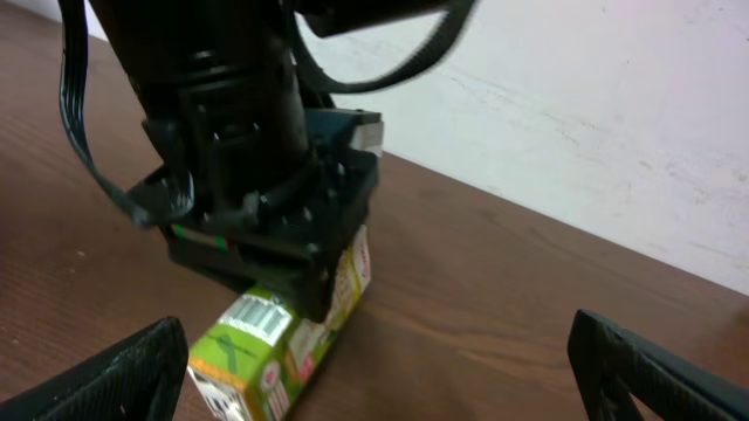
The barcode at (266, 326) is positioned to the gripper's left.
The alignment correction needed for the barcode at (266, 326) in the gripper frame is 50mm to the left and 53mm down.
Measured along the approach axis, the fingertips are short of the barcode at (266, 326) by 67mm.
